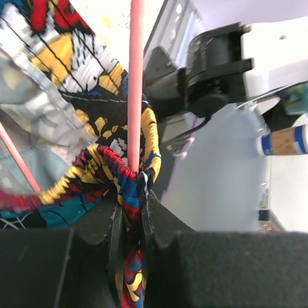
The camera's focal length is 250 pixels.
* **the bright comic-print cloth shorts located at (62, 71) z-depth:** 18 cm.
* **extra depth of the spot at pixel (279, 111) over the spot at pixel (91, 100):** 73 cm.
* **d_depth(the spot at pixel (305, 119), the spot at pixel (29, 255)):** 84 cm.
* **the spot at pixel (263, 80) range from camera:** 28 cm.
* **farther item, the spot at pixel (44, 158) vs the spot at pixel (153, 56):** The spot at pixel (153, 56).
